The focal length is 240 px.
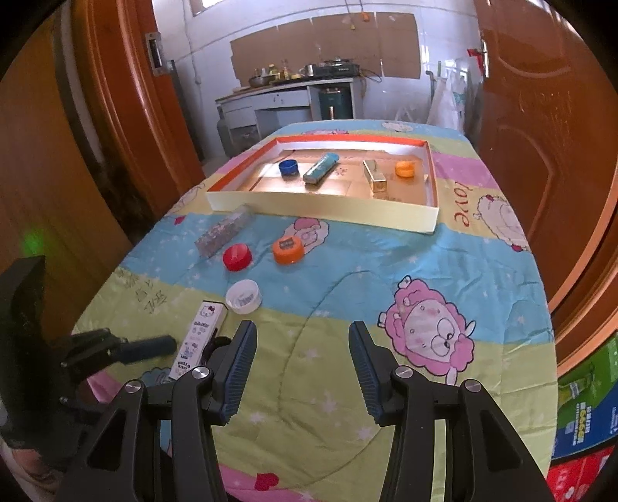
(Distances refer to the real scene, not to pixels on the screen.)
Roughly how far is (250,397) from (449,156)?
1.605ft

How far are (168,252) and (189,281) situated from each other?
77 mm

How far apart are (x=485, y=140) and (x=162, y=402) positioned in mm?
1216

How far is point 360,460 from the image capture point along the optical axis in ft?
0.340

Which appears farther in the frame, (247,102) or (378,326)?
(247,102)

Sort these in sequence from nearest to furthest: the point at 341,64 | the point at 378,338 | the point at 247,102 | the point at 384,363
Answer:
1. the point at 384,363
2. the point at 378,338
3. the point at 341,64
4. the point at 247,102

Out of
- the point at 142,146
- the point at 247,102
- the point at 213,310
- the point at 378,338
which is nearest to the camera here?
the point at 378,338

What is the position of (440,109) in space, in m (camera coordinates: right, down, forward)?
(0.822, -0.936, 1.044)

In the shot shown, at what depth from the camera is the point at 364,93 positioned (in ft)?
5.261

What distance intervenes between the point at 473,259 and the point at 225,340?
0.238 m

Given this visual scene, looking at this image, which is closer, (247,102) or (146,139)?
(146,139)

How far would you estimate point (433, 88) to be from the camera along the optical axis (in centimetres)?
136.9

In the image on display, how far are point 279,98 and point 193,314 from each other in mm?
1872

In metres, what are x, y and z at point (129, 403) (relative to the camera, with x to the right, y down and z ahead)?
(-0.057, 0.046, 0.052)

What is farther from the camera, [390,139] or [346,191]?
[390,139]

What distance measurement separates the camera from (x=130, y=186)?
308 mm

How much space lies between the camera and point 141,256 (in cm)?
28.6

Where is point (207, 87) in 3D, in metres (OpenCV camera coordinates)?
(-1.131, -2.056, 2.032)

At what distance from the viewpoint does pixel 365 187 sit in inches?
11.82

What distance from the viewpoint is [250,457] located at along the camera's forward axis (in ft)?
0.369

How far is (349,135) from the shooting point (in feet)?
1.270

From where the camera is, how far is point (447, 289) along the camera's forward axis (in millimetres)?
176

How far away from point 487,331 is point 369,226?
0.522 feet
